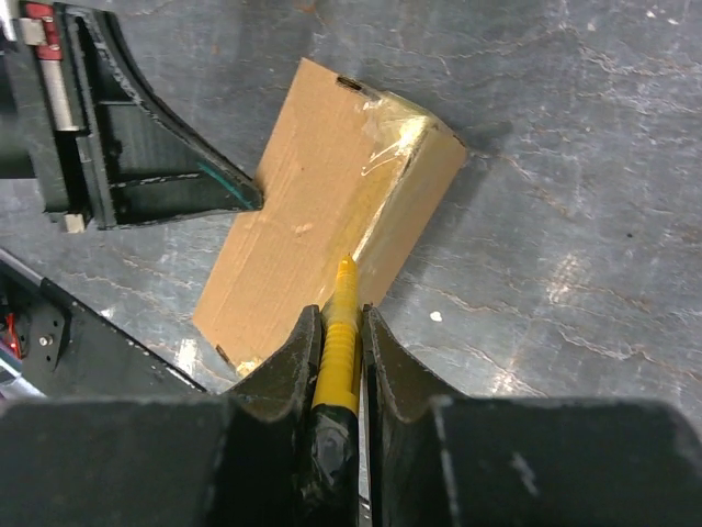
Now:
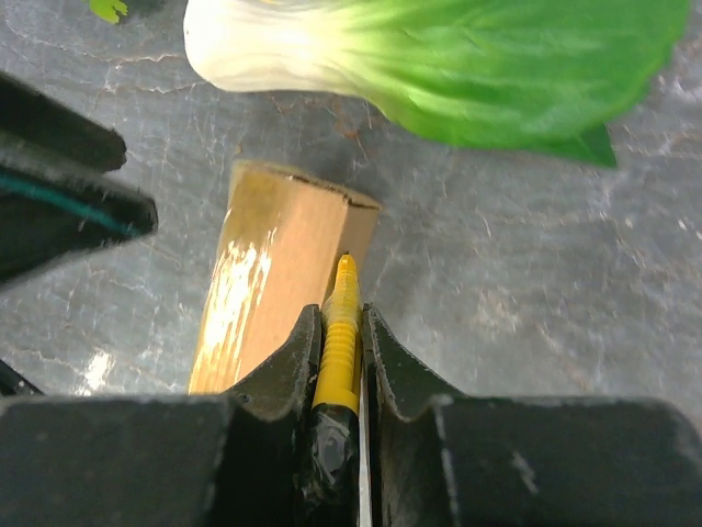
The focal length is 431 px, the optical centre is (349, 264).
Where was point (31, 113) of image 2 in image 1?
moved
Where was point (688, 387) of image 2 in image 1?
[678, 193]
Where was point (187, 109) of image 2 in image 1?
[168, 23]
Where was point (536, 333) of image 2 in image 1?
[509, 166]
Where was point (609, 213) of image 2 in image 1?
[568, 22]
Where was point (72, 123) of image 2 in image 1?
moved
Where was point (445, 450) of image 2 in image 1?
on the gripper
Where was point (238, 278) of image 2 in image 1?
moved
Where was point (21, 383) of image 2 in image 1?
[74, 303]
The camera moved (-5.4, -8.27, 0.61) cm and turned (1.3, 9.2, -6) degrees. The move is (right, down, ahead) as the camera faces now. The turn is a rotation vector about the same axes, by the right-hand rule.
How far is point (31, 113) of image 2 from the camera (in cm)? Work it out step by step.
Match in image 1: it moved, so can't triangulate
Depth by eye ≈ 13.8 cm
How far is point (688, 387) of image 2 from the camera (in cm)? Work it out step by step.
Match in image 1: (678, 193)
Lens distortion: small
With the camera's turn undone = (678, 193) rotated by (-1.3, -9.2, 6) degrees = (583, 237)
Disparity in y = 237 - 387 = -150 px
Pixels from centre = 237 - 264 = -27 px
Depth = (focal length · move down - pixels from centre · move ahead) / disparity = (431 · (-8.27) - (-27) · 0.61) / (-150) = (-3564.37 - (-16.47)) / (-150) = -3547.9 / (-150) = 23.7 cm
